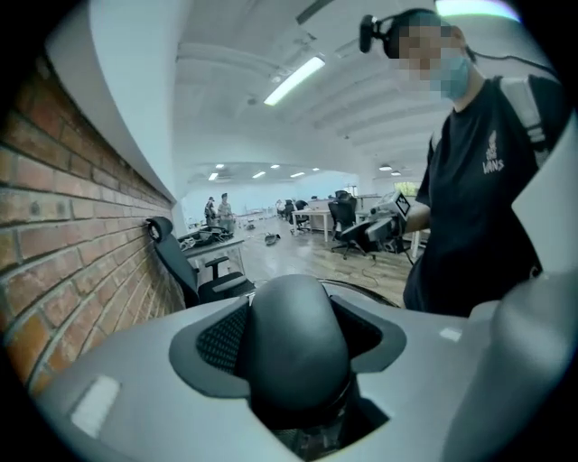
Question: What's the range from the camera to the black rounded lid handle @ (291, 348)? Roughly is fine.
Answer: about 0.07 metres

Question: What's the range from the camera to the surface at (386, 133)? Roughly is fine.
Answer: about 3.05 metres

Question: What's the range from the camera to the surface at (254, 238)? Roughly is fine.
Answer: about 4.32 metres

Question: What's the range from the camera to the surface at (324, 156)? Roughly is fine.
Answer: about 3.92 metres

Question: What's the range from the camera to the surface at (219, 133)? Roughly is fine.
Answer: about 2.14 metres

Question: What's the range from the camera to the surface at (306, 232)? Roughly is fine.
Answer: about 4.26 metres

